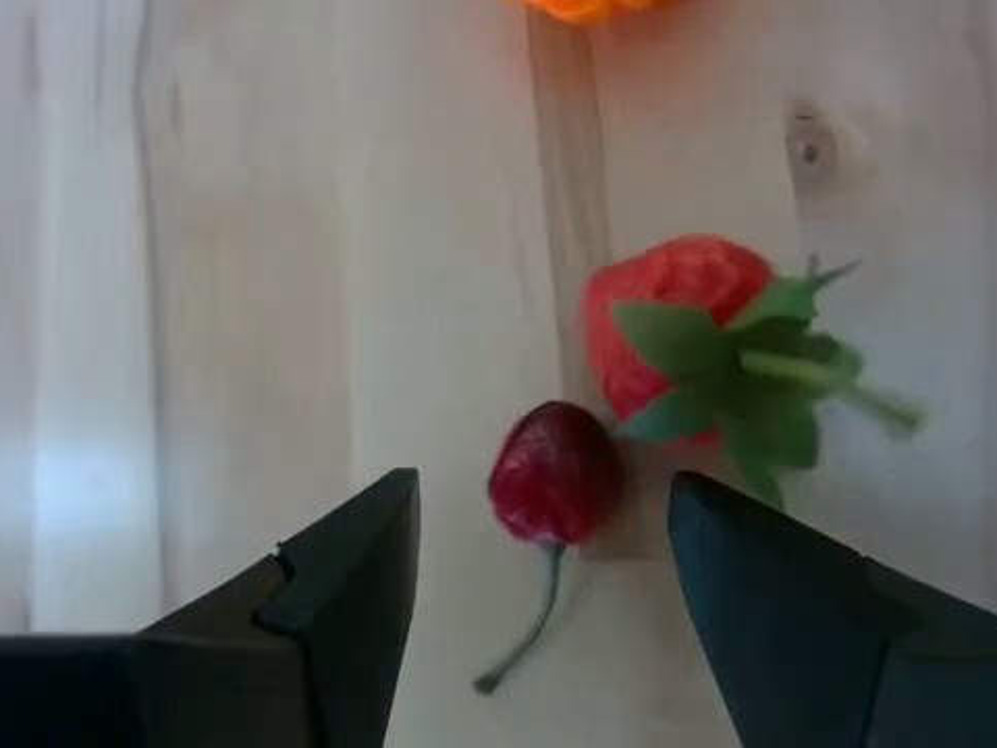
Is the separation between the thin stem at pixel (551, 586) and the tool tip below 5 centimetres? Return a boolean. True
